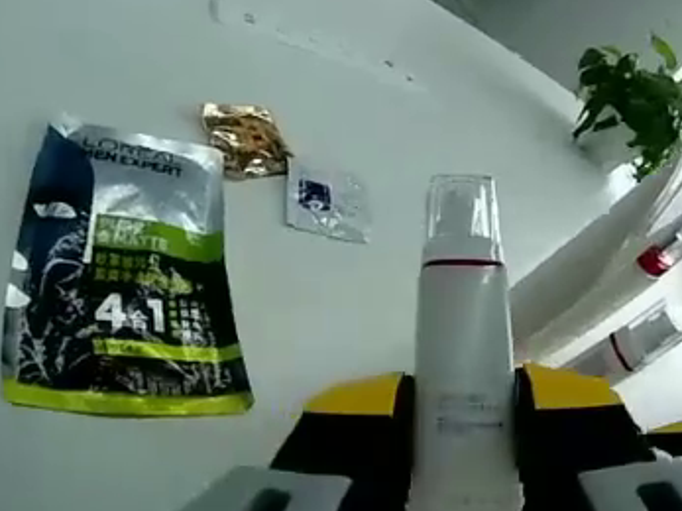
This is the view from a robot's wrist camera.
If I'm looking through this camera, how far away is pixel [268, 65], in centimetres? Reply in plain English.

The depth of pixel [268, 65] is 35.5 cm.

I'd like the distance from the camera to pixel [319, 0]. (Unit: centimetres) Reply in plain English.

Pixel [319, 0] sits 52.9 cm from the camera.

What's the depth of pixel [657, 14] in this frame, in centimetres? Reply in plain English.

The camera is separated from pixel [657, 14] by 165.2 cm.

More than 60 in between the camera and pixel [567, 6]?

Yep.

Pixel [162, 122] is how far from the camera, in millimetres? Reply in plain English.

From the viewpoint of this photo, pixel [162, 122] is 251 mm away.

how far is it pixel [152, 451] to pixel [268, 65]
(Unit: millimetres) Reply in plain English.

Pixel [268, 65] lies at a distance from pixel [152, 451] of about 326 mm.

